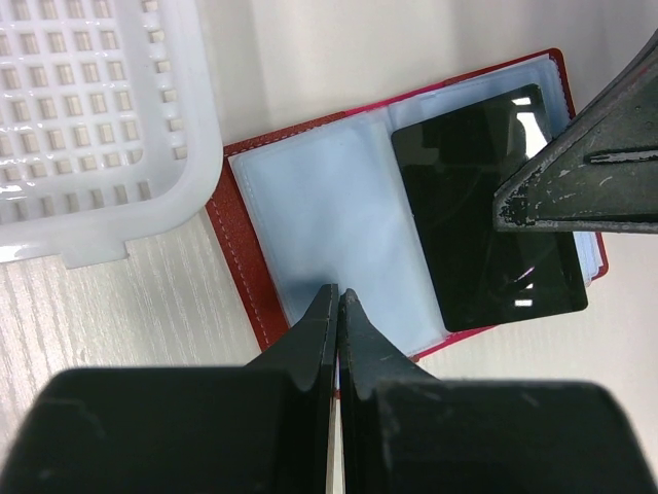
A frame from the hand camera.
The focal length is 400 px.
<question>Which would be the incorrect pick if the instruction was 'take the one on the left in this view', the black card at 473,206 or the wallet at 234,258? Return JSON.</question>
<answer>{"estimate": "the black card"}</answer>
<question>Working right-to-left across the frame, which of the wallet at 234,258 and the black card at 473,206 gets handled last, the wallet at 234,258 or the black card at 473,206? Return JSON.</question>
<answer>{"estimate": "the wallet"}</answer>
